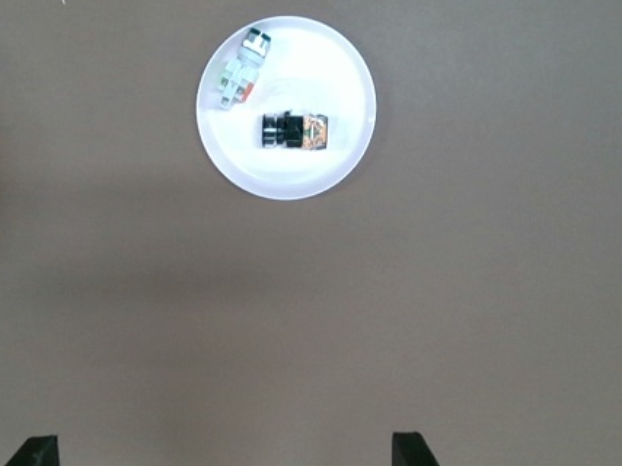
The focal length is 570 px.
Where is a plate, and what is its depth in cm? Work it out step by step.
Location: (312, 73)
Edge pixels: (286, 16), (286, 198)
Size in pixels = 198 - 16 = 182 px
True size: about 18.4 cm
Distance from the camera = focal length * true size / size in pixels = 570 * 18.4 / 182 = 57.6 cm
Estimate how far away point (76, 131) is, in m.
0.613
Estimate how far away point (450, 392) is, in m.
0.652
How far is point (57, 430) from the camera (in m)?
0.701
